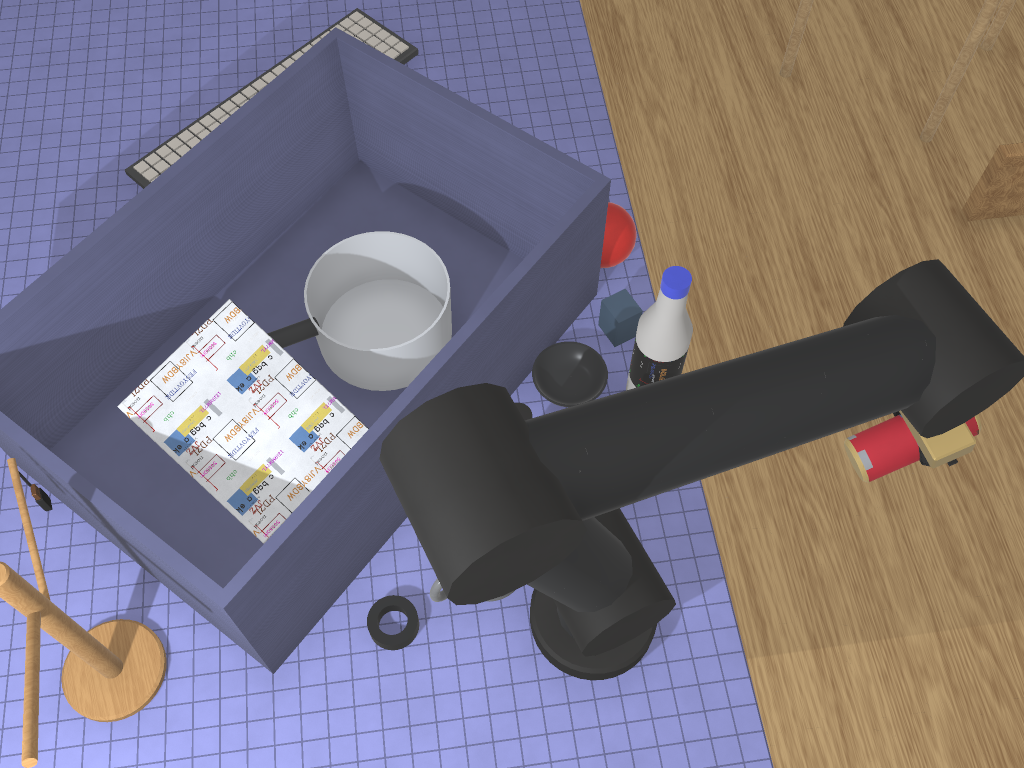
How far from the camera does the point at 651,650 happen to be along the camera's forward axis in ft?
3.632

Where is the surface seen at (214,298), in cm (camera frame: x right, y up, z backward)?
(-37.7, 10.8, -132.8)

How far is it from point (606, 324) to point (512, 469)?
64.4cm

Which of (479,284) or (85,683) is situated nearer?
(85,683)

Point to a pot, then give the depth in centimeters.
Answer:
(376, 309), 131.5 centimeters

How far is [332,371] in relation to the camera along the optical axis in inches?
50.16

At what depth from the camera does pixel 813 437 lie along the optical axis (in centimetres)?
79.8

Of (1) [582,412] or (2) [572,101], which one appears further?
(2) [572,101]

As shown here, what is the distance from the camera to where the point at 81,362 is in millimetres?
1185

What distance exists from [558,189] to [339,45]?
32.7 cm

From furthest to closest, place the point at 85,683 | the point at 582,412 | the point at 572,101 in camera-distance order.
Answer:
the point at 572,101 → the point at 85,683 → the point at 582,412

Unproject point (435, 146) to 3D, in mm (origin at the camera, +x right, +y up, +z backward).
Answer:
(-94, 293, -1293)

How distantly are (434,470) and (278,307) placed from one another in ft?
2.337

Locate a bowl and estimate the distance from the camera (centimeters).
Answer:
[569, 374], 127.1 centimeters

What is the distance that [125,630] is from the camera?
1103mm

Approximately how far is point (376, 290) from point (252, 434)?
322 mm

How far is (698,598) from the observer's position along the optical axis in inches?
44.70

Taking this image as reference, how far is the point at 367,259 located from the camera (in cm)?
129.8

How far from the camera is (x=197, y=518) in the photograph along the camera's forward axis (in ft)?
3.866
